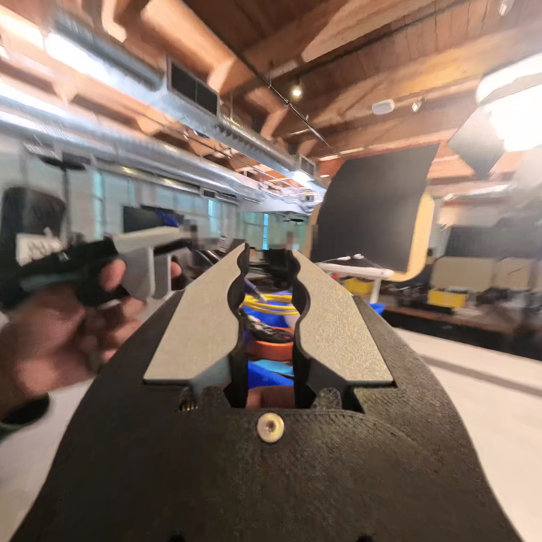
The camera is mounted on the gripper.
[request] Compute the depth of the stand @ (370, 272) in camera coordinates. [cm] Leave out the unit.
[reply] 59.1
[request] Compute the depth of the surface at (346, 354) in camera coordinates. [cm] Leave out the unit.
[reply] 7.1
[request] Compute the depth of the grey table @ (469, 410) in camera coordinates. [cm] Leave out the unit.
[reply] 31.2
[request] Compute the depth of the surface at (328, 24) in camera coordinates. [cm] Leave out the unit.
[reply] 216.4
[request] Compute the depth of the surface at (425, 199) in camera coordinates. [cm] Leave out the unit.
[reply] 56.1
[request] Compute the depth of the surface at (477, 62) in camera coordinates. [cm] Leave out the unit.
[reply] 245.9
